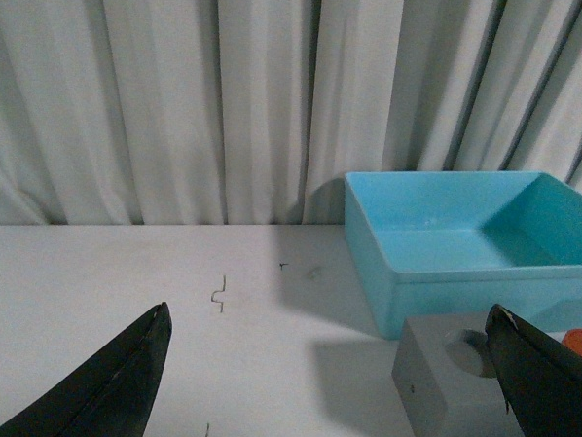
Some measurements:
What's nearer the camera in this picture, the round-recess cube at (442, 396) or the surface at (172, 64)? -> round-recess cube at (442, 396)
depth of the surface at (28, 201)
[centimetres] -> 59.7
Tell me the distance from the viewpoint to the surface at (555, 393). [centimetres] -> 7.7
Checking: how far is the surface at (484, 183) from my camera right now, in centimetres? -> 59.7
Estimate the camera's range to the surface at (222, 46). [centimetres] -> 47.2
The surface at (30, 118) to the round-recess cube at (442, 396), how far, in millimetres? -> 574
